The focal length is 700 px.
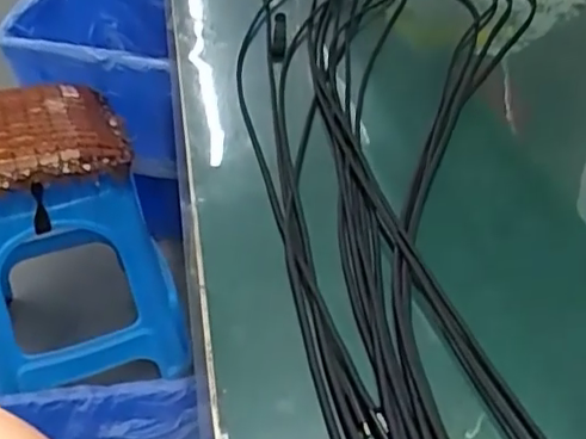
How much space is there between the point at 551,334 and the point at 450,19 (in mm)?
969

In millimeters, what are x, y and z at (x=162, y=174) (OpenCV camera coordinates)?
(-244, -84, 1336)

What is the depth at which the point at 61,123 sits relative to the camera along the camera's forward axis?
1.04m

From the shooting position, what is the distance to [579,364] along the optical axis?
1676 millimetres

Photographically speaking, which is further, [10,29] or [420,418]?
[10,29]

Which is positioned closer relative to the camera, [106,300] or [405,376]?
[405,376]

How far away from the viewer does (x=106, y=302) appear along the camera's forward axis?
148.3 centimetres

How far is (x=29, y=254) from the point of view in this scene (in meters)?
1.43

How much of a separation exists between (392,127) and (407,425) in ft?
2.69

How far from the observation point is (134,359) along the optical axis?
1220mm

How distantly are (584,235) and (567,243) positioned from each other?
0.134ft

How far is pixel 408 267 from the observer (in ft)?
1.40

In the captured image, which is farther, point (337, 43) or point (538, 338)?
point (538, 338)

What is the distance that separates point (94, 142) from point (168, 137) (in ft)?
0.77

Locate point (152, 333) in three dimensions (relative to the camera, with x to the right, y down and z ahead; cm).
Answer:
(-24.6, 20.1, 124.0)

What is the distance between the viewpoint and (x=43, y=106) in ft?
3.50

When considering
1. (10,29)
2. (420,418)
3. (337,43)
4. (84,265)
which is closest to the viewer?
(420,418)

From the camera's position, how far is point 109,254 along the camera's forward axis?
4.715 feet

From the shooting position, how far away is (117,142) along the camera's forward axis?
105.6cm

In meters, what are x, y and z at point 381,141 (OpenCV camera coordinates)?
(0.145, -0.127, 1.133)

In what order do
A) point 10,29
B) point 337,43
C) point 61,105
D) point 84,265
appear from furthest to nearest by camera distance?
point 84,265, point 10,29, point 61,105, point 337,43

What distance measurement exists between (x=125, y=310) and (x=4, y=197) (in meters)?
0.57

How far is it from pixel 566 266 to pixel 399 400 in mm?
1333
